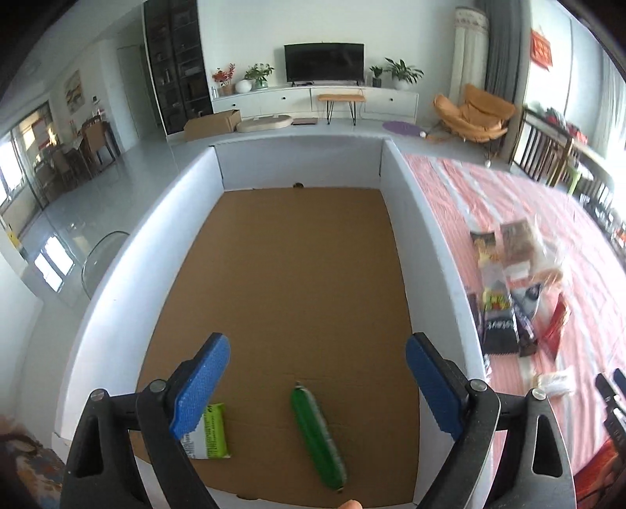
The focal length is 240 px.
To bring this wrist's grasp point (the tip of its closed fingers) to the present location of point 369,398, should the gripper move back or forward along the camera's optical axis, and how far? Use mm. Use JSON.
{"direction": "forward", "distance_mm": 54}

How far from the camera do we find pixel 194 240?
1.043 feet

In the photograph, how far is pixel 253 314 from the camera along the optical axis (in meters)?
0.243

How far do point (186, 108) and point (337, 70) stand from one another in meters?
1.853

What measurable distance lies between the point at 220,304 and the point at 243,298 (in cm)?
2.8

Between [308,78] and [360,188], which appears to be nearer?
[360,188]

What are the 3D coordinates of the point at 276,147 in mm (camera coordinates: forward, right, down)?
(345, -63, -194)

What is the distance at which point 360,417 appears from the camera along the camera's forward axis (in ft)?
0.574

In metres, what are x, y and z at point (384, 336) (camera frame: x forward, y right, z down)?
(0.223, 0.066, 0.066)

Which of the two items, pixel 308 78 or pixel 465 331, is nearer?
pixel 465 331

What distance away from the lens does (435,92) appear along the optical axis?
1919 millimetres

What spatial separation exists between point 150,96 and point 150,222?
4330 mm

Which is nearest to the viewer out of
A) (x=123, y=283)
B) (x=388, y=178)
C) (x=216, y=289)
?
(x=123, y=283)

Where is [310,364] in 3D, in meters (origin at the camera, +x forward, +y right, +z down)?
(0.207, -0.006, 0.087)

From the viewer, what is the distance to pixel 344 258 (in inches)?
11.37

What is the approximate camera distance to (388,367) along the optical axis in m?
0.202

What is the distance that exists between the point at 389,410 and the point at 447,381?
5.28 inches

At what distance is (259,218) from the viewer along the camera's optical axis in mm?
345

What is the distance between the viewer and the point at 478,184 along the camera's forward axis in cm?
42.6

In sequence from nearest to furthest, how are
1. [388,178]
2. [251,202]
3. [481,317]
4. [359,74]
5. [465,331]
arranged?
[465,331] → [481,317] → [388,178] → [251,202] → [359,74]

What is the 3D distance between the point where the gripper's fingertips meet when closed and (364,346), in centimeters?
10.5

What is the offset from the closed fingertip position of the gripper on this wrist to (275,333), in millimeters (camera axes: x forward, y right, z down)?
(98, -40, 28)

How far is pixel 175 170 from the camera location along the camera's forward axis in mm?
1774

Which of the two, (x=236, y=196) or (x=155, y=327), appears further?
(x=236, y=196)

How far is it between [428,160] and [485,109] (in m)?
2.107

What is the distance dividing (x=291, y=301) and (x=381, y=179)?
0.248 metres

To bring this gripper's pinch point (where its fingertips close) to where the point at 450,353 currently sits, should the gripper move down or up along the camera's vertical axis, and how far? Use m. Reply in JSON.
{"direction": "down", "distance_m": 0.020}
